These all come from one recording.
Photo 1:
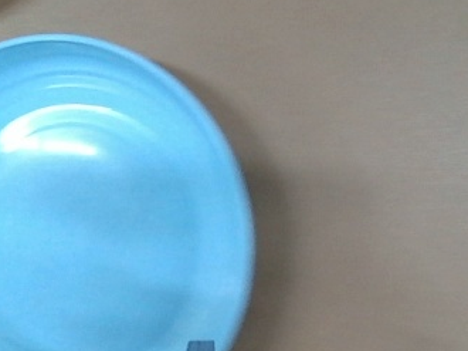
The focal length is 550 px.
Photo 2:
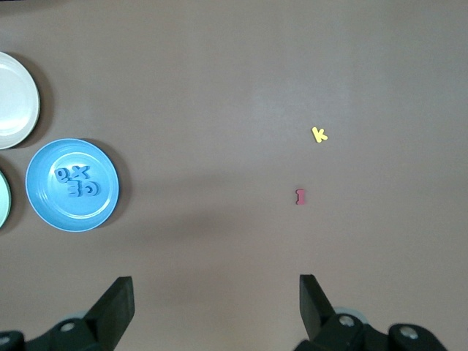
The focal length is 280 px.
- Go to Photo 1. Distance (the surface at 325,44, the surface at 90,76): 116 mm.
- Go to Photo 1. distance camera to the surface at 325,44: 265 mm.
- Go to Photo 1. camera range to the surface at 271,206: 270 mm.
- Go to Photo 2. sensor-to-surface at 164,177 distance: 607 mm.
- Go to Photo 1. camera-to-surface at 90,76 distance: 274 mm.
